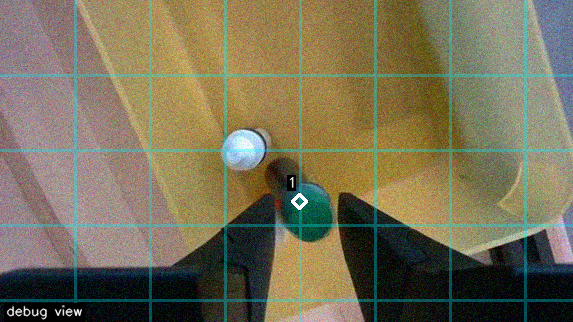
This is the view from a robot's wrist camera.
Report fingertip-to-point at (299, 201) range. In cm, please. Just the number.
1.0

